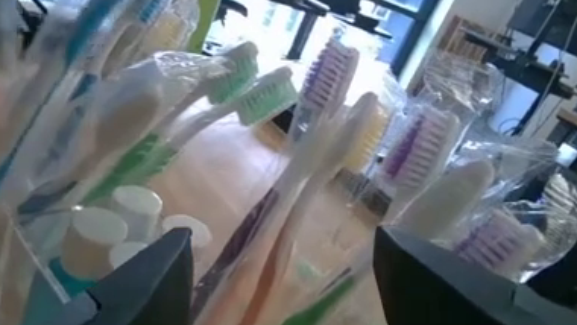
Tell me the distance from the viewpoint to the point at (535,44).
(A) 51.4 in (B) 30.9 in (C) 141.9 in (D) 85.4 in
C
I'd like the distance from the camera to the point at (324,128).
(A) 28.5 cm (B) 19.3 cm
B
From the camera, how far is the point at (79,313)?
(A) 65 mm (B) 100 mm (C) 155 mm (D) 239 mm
A
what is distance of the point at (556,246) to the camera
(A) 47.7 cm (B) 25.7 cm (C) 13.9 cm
C
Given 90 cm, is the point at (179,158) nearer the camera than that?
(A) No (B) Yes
B
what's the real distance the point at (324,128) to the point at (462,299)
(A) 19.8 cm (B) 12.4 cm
B
